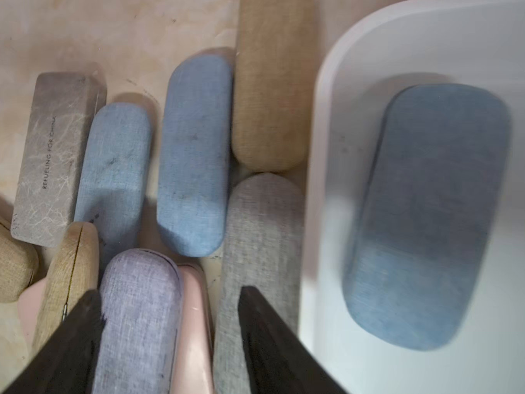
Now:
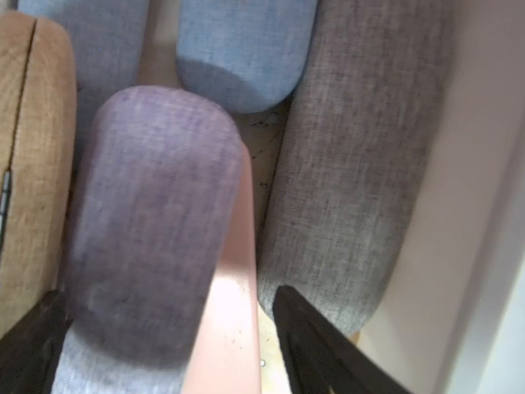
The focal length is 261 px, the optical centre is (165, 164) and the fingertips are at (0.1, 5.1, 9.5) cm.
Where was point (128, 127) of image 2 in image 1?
[120, 276]
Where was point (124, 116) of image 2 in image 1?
[118, 269]
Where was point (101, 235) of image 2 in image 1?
[107, 337]
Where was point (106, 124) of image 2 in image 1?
[110, 274]
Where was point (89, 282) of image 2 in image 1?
[101, 366]
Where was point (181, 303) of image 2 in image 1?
[149, 377]
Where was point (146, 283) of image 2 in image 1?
[130, 365]
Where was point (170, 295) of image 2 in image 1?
[143, 373]
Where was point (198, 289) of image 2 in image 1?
[158, 369]
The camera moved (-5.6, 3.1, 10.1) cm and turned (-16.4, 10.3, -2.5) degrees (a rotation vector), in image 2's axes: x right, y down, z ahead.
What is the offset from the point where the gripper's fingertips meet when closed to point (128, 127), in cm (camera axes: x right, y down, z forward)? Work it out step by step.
Match in image 1: (120, 276)
Lens distortion: small, but non-square pixels can throw off triangulation
Estimated depth: about 9.2 cm
Right of the camera = (x - centre x) * depth / focal length = (128 - 165) * 9.2 / 261 = -1.3 cm
Down from the camera = (y - centre y) * depth / focal length = (127 - 164) * 9.2 / 261 = -1.3 cm
Offset = (right, down, depth) - fingertips = (-1.3, -1.3, 9.2) - (0.1, 5.1, 9.5) = (-1.4, -6.4, -0.3) cm
Would the fingertips close on that exact spot? no
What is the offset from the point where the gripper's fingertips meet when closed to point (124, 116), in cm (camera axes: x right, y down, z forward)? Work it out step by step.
Match in image 1: (118, 269)
Lens distortion: small, but non-square pixels can throw off triangulation
Estimated depth: about 9.3 cm
Right of the camera = (x - centre x) * depth / focal length = (124 - 165) * 9.3 / 261 = -1.5 cm
Down from the camera = (y - centre y) * depth / focal length = (116 - 164) * 9.3 / 261 = -1.7 cm
Offset = (right, down, depth) - fingertips = (-1.5, -1.7, 9.3) - (0.1, 5.1, 9.5) = (-1.6, -6.8, -0.2) cm
Would the fingertips close on that exact spot? no
